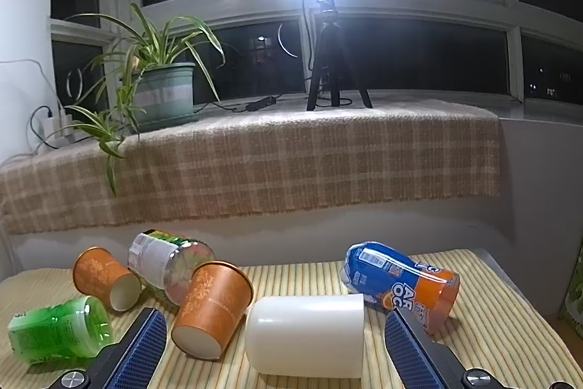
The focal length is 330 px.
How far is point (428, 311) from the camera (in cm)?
27.4
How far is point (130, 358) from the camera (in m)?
0.082
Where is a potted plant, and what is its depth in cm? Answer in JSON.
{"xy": [154, 81], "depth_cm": 52.5}
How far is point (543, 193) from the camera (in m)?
0.447
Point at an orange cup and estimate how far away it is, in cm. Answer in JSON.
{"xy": [214, 315], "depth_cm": 29.1}
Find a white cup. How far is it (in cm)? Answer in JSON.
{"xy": [305, 336], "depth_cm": 24.2}
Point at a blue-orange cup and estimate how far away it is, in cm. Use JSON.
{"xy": [400, 285], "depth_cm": 30.3}
